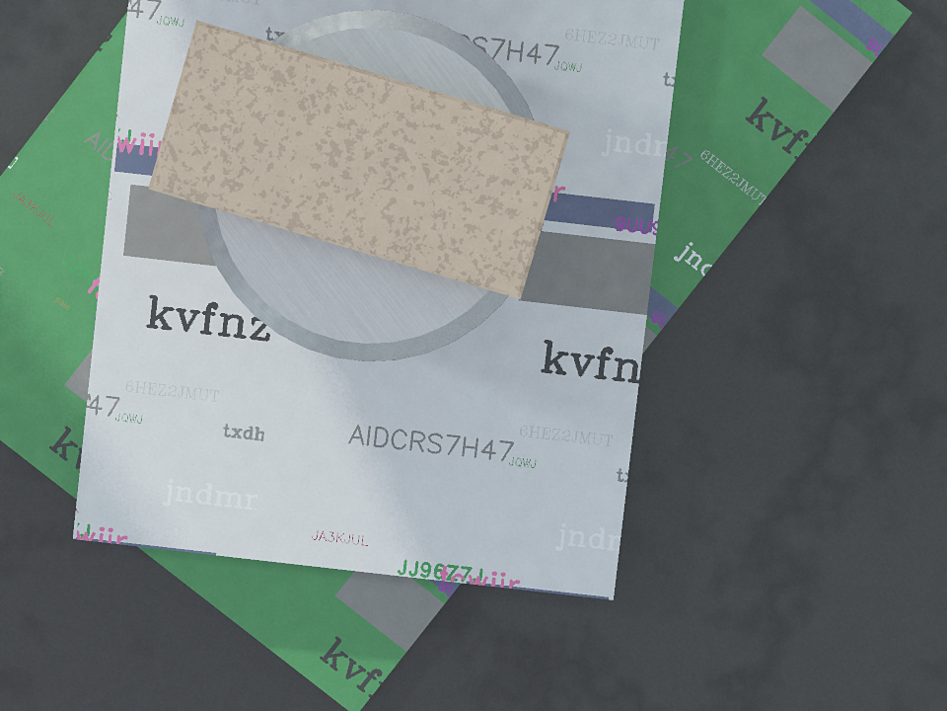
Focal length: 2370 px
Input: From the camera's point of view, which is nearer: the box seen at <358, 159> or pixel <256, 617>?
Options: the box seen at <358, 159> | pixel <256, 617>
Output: the box seen at <358, 159>
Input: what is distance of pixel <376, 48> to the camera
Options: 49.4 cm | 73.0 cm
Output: 49.4 cm
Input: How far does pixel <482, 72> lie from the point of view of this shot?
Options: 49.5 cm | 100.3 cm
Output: 49.5 cm
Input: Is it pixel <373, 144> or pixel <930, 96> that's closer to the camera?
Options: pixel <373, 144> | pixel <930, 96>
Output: pixel <373, 144>
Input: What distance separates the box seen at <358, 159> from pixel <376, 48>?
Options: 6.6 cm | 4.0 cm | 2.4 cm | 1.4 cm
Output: 4.0 cm
